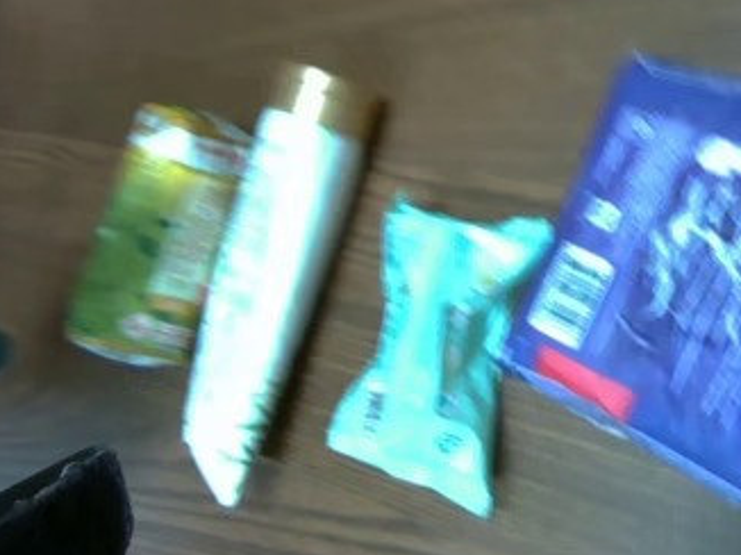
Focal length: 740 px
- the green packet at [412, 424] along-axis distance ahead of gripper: 17.7 centimeters
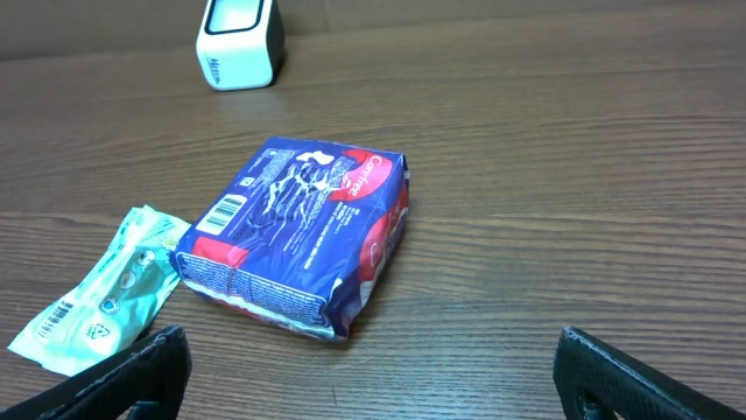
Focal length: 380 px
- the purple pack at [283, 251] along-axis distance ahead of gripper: 11.5 centimeters
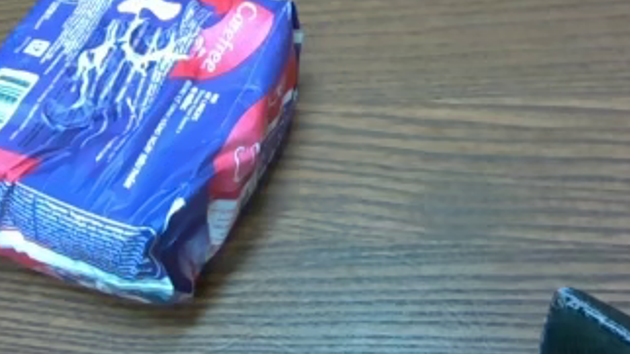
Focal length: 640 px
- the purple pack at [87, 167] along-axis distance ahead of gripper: 11.3 centimeters
